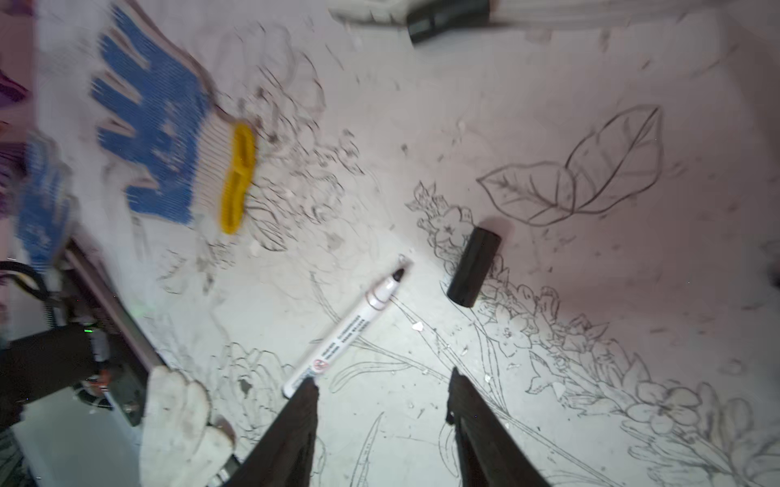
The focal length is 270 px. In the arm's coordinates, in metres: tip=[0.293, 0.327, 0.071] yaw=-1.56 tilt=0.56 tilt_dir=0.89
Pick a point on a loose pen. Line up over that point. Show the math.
Loose pen: pixel (344, 335)
Going straight down, the gripper lands at: (428, 323)
Error right in the image ≈ -0.046 m
Error up in the image ≈ -0.011 m
Image right, in the arm's axes = (cos(yaw), sin(yaw)) = (cos(-1.56), sin(-1.56)) = (0.011, -1.000)
Image up, in the arm's axes = (-sin(yaw), cos(yaw)) = (1.000, 0.011)
Move = error right * image right + error up * image up = -0.046 * (0.011, -1.000) + (-0.011) * (1.000, 0.011) = (-0.012, 0.046) m
Goal = tip + move = (0.293, 0.327) + (-0.012, 0.046) = (0.281, 0.373) m
Length of the move = sqrt((-0.012)^2 + 0.046^2) = 0.048 m
Lined up before the move (within 0.02 m)? 0.048 >= 0.02, so no
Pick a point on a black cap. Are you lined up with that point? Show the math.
Black cap: pixel (474, 266)
Going straight down, the gripper lands at: (428, 323)
Error right in the image ≈ 0.024 m
Error up in the image ≈ 0.034 m
Image right, in the arm's axes = (cos(yaw), sin(yaw)) = (cos(-1.56), sin(-1.56)) = (0.011, -1.000)
Image up, in the arm's axes = (-sin(yaw), cos(yaw)) = (1.000, 0.011)
Move = error right * image right + error up * image up = 0.024 * (0.011, -1.000) + 0.034 * (1.000, 0.011) = (0.034, -0.024) m
Goal = tip + move = (0.293, 0.327) + (0.034, -0.024) = (0.327, 0.303) m
Length of the move = sqrt(0.034^2 + (-0.024)^2) = 0.042 m
Lined up (within 0.02 m)? 0.042 >= 0.02, so no
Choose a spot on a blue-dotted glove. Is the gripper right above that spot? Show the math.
Blue-dotted glove: pixel (155, 126)
Going straight down, the gripper lands at: (428, 323)
Error right in the image ≈ -0.230 m
Error up in the image ≈ 0.118 m
Image right, in the arm's axes = (cos(yaw), sin(yaw)) = (cos(-1.56), sin(-1.56)) = (0.011, -1.000)
Image up, in the arm's axes = (-sin(yaw), cos(yaw)) = (1.000, 0.011)
Move = error right * image right + error up * image up = -0.230 * (0.011, -1.000) + 0.118 * (1.000, 0.011) = (0.115, 0.231) m
Goal = tip + move = (0.293, 0.327) + (0.115, 0.231) = (0.408, 0.558) m
Length of the move = sqrt(0.115^2 + 0.231^2) = 0.258 m
Lined up (within 0.02 m)? 0.258 >= 0.02, so no
